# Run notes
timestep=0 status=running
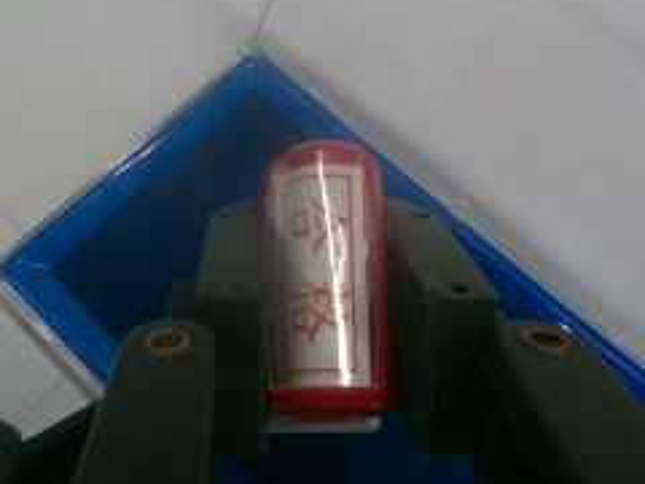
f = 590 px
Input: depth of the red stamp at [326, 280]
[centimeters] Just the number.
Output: 9.2
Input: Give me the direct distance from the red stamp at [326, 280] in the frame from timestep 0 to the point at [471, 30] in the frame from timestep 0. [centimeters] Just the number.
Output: 12.4
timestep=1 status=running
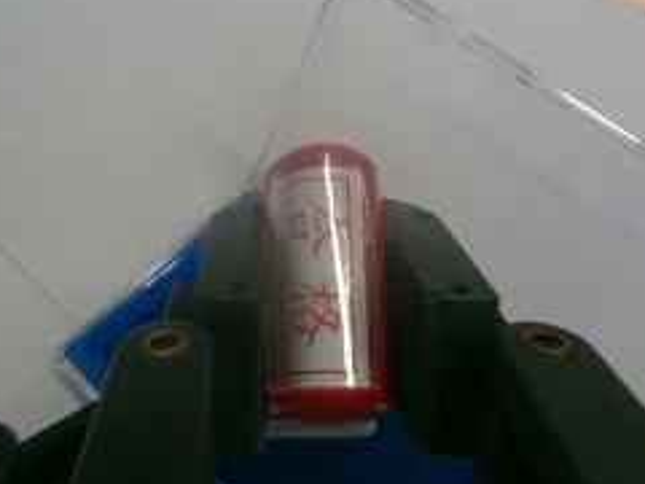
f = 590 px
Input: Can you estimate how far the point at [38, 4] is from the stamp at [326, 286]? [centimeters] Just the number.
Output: 23.6
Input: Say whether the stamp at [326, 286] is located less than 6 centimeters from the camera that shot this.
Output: No.
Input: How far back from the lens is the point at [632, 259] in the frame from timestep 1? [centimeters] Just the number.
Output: 23.5
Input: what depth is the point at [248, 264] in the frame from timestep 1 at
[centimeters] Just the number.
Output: 8.5
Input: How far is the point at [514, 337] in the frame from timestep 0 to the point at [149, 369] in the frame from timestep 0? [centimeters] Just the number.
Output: 4.4
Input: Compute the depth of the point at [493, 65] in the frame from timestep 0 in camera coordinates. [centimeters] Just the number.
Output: 17.9
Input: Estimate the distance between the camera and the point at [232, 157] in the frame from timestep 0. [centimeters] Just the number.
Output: 14.0
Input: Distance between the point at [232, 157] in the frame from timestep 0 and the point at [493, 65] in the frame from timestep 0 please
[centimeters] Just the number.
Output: 8.9
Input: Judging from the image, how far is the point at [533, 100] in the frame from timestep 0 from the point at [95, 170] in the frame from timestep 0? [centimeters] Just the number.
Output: 12.7
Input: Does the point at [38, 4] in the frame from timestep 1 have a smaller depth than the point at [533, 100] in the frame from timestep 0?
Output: No.
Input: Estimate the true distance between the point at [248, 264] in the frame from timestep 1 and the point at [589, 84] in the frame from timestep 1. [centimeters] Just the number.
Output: 24.5
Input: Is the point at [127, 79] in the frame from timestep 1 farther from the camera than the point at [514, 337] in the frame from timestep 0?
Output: Yes.
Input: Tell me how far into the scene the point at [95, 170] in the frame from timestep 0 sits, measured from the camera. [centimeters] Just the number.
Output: 14.8
